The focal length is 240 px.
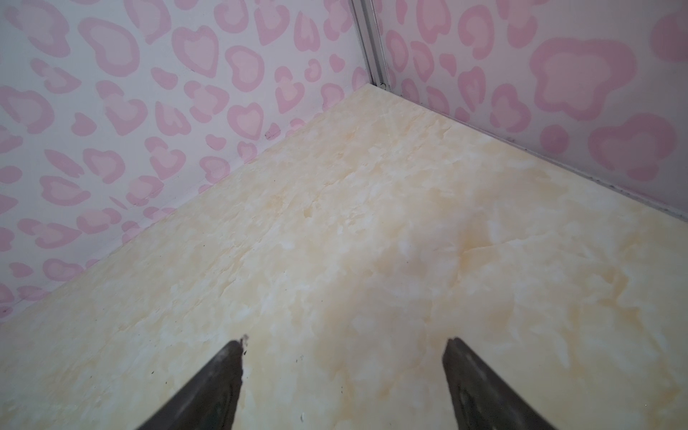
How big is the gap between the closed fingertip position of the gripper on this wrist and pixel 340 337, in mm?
136

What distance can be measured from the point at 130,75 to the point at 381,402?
564 mm

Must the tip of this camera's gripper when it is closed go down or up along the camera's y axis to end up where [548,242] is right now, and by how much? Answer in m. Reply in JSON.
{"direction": "up", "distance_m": 0.029}

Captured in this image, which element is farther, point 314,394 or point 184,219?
point 184,219

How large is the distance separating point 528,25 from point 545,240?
216mm

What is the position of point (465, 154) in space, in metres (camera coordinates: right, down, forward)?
(0.151, -0.071, 0.295)

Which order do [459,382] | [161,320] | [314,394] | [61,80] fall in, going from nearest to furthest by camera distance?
1. [459,382]
2. [314,394]
3. [161,320]
4. [61,80]

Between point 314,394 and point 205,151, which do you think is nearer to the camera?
point 314,394

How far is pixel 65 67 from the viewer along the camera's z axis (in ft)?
1.21

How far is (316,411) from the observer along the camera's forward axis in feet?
0.63

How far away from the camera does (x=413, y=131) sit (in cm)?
36.1

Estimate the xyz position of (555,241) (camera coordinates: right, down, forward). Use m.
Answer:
(0.178, 0.020, 0.200)

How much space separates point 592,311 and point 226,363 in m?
0.23

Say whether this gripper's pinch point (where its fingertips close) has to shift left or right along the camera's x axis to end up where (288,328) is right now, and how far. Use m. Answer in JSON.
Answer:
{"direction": "left", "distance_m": 0.053}

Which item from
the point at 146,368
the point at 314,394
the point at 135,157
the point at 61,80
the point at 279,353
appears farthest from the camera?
the point at 135,157

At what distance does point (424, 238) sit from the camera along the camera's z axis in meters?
0.25

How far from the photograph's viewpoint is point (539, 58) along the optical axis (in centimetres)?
26.2

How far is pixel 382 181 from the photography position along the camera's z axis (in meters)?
0.32

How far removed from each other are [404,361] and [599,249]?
17.1 centimetres

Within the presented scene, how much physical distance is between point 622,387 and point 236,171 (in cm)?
56.0

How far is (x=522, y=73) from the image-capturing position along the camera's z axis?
0.29m

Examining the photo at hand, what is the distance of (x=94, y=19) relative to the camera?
356mm

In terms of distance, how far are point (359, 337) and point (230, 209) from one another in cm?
31.9

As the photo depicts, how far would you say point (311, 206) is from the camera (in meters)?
0.34

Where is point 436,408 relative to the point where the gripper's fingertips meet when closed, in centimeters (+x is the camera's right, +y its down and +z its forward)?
(6.6, 7.4, 7.1)

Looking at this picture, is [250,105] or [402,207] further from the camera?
[250,105]

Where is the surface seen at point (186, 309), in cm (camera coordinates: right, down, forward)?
(-20.4, 11.4, 31.5)
